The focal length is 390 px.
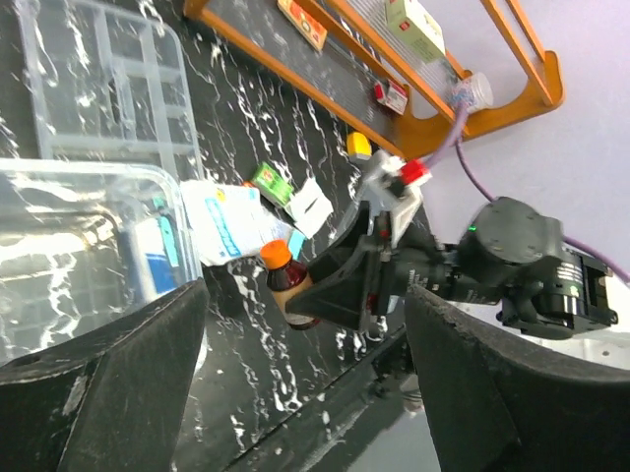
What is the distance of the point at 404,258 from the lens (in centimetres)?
34.1

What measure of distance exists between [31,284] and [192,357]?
0.277m

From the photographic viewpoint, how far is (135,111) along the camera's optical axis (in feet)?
1.351

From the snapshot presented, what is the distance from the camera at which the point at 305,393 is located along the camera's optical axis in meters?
0.519

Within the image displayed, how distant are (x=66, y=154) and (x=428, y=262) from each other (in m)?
0.353

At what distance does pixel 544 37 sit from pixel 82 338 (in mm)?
856

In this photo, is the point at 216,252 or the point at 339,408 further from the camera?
the point at 339,408

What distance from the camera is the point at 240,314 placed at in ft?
1.539

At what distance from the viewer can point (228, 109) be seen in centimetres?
51.5

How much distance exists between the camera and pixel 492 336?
0.090 m

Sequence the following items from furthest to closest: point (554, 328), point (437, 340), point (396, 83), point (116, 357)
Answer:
1. point (396, 83)
2. point (554, 328)
3. point (437, 340)
4. point (116, 357)

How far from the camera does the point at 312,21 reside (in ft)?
2.194

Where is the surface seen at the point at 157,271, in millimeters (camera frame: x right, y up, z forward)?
(-146, -32, 374)

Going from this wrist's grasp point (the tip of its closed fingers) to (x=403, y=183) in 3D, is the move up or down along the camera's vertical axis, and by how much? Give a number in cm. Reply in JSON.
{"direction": "up", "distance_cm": 6.5}

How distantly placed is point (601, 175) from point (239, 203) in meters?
0.641

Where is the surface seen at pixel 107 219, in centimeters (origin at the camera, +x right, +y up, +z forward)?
(-19.8, 1.9, 38.0)

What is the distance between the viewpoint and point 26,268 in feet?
1.065

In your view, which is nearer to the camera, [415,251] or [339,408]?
[415,251]

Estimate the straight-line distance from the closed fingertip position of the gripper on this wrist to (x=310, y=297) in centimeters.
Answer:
23.1

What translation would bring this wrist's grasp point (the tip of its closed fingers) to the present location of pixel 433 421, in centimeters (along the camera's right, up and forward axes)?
(3.8, -3.4, -3.8)

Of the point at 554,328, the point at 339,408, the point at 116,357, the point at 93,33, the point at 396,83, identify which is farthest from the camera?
the point at 396,83

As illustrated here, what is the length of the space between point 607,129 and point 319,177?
50.7 cm

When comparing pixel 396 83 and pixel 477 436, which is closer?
pixel 477 436

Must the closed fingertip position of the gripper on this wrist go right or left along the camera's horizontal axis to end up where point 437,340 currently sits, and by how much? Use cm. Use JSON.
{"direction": "right", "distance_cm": 3.8}

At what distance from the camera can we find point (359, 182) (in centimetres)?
69.9

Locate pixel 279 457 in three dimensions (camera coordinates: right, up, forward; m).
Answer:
(-0.036, -0.270, 0.472)

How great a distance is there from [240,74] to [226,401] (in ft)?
1.412
